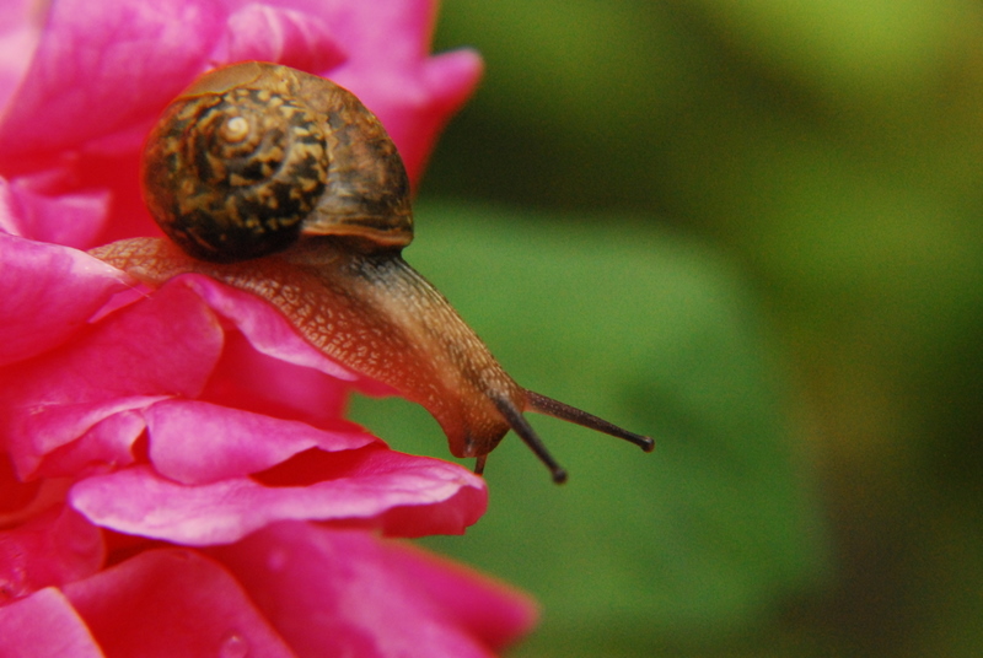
### The flower petal at x=291, y=499 is how far from the camera (cm)? Reply in plain English.
Seen from the camera, the flower petal at x=291, y=499 lies at a depth of 10.4 cm.

### How much is the distance from the brown shell at x=272, y=167 to the flower petal at x=291, y=499 (cm)? Reply in plain English.
The Euclidean distance from the brown shell at x=272, y=167 to the flower petal at x=291, y=499 measures 3.0 cm.

### Compute the depth of the spot at pixel x=86, y=424 in camera coordinates. In cm, please. Reply in plain English.
From the viewpoint of this photo, the spot at pixel x=86, y=424 is 11.2 cm away.

### How far back from the lens is the brown shell at x=272, y=167 (cm)? Reply in plain English.
Looking through the camera, the brown shell at x=272, y=167 is about 12.3 cm away.

### quick check: the spot at pixel x=130, y=487 or the spot at pixel x=573, y=545 closer to cam? Reply in plain English.
Of the spot at pixel x=130, y=487 and the spot at pixel x=573, y=545, the shallower in depth is the spot at pixel x=130, y=487.

